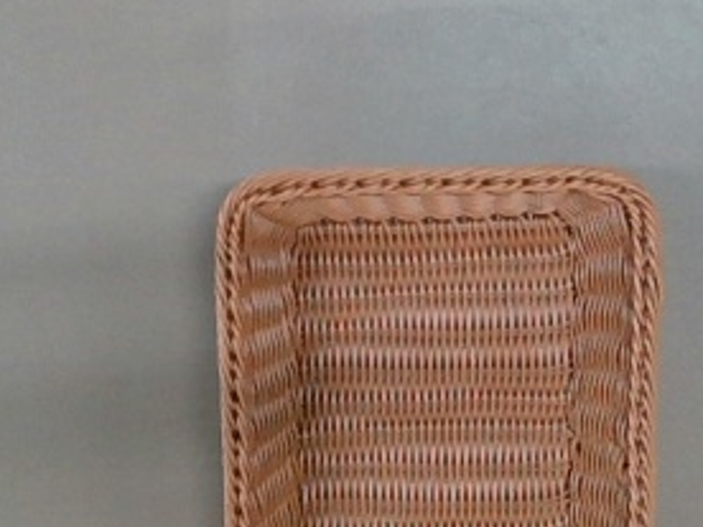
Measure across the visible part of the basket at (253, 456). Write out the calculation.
Actual size ≈ 24.2 cm
Opposite edges: (225, 456), (653, 456)
Apparent size = 653 - 225 = 428 px
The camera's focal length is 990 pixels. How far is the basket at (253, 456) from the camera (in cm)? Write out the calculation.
Depth = focal length × actual size / apparent size = 990 × 24.2 / 428 = 56.0 cm
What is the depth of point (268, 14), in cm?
58.4
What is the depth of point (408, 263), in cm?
59.5
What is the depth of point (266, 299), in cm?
57.1
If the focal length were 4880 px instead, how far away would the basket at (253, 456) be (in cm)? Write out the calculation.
Depth = focal length × actual size / apparent size = 4880 × 24.2 / 428 = 275.9 cm
